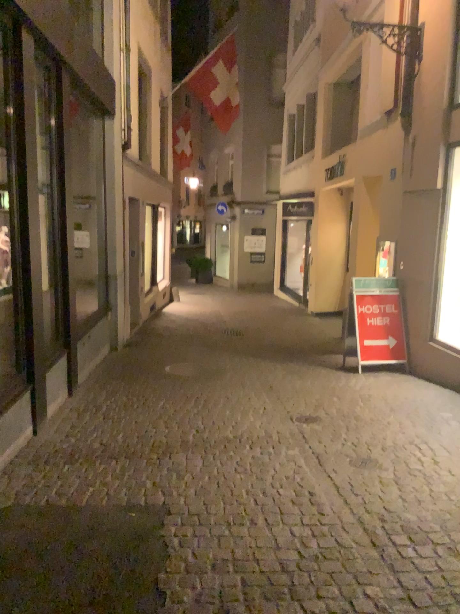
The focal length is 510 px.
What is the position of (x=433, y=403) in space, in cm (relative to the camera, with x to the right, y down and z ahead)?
(196, 98, 491)

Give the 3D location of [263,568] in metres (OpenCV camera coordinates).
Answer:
(0.16, 1.25, 2.40)

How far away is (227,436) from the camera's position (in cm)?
409

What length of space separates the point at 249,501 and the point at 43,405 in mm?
2090

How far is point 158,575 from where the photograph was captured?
91.2 inches

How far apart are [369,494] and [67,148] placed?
3935mm

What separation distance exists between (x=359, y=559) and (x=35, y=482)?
1955 mm

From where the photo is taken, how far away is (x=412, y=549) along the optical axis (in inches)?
103

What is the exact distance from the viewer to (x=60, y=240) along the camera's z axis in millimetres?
4746

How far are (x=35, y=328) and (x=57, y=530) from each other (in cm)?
180

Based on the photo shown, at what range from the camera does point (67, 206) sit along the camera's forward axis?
4.86 m

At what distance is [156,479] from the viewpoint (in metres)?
3.27

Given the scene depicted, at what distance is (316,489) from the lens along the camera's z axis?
10.6 feet

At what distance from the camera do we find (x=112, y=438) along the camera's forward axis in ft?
12.9

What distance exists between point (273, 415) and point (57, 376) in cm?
201

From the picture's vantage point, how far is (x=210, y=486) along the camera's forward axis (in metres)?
3.21

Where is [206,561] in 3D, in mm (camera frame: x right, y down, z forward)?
(-109, 1237, 2430)
